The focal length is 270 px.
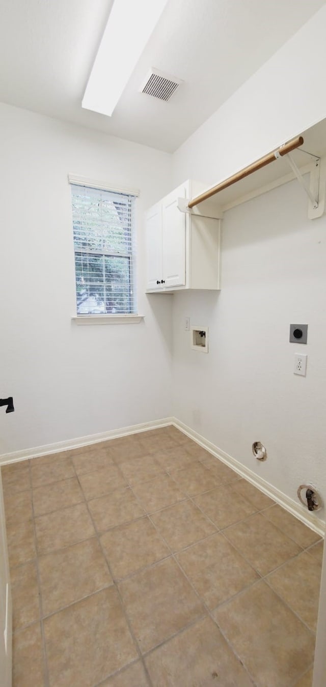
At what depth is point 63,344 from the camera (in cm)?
244

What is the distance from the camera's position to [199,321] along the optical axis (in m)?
2.51

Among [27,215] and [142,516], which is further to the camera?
[27,215]

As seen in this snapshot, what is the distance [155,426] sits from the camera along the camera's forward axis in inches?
117

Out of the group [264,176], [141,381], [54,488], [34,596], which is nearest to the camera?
[34,596]

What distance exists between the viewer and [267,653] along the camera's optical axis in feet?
3.35

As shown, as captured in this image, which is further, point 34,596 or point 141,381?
point 141,381

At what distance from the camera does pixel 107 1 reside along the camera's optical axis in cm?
138

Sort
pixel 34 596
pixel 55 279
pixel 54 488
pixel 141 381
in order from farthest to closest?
pixel 141 381 > pixel 55 279 > pixel 54 488 > pixel 34 596

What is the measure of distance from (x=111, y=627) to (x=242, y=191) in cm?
243

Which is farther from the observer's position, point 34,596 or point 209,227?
point 209,227

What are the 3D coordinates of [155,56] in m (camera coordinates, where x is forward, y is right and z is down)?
(1.67, -0.05, -1.78)

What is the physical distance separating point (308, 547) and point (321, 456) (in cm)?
49

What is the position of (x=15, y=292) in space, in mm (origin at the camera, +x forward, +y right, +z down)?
(2199, -1201, -417)

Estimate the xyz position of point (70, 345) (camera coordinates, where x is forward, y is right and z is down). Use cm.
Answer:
(247, -84, 2)

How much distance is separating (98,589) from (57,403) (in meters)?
1.50

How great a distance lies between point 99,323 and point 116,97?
5.53 feet

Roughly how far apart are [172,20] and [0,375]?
2.56 meters

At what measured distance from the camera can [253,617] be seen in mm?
1138

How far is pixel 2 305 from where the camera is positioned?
216cm

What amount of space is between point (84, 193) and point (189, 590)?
2.86m

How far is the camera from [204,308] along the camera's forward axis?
2.44m

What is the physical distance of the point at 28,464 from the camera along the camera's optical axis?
2291 millimetres
